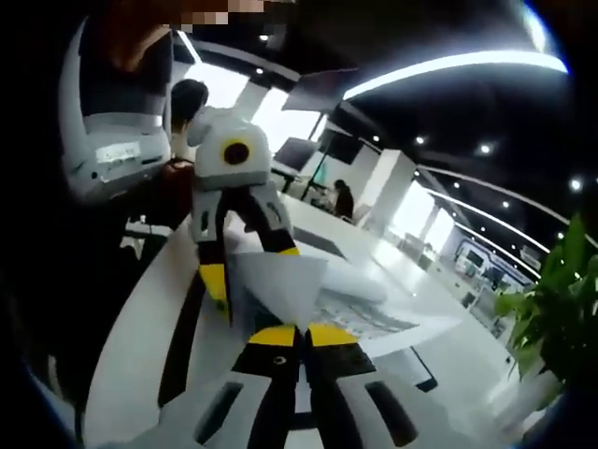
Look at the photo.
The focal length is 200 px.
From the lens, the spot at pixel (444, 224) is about 5.22 metres away.
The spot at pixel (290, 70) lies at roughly 3.20 metres from the camera.
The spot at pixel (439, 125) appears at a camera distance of 2.50 metres.
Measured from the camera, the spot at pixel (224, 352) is 0.13 metres away.
